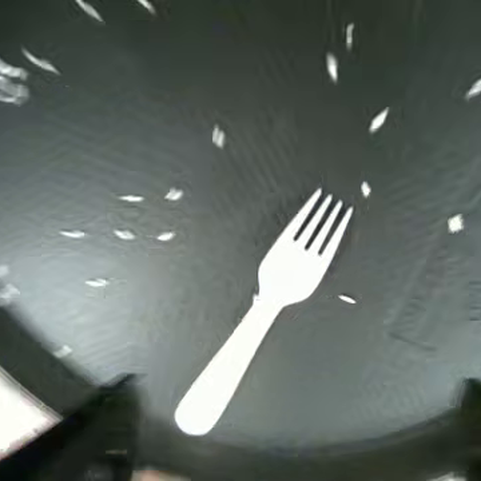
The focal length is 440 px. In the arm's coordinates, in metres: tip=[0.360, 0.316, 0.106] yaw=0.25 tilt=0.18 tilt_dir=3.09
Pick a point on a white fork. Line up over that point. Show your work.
White fork: at (295, 261)
Going straight down, the gripper lands at: (338, 228)
Gap right in the picture ≈ -0.020 m
Gap up in the picture ≈ -0.017 m
Picture right, in the arm's axes = (cos(yaw), sin(yaw)) = (cos(0.25), sin(0.25)) = (0.969, 0.247)
Picture up, in the arm's axes = (-sin(yaw), cos(yaw)) = (-0.247, 0.969)
Move = gap right × picture right + gap up × picture up = -0.020 × (0.969, 0.247) + (-0.017) × (-0.247, 0.969) = (-0.015, -0.021) m
New position = tip + move = (0.360, 0.316) + (-0.015, -0.021) = (0.345, 0.295) m
Length of the move = √((-0.015)² + (-0.021)²) = 0.026 m
Lined up before moving (within 0.02 m)? 0.026 ≥ 0.02, so no
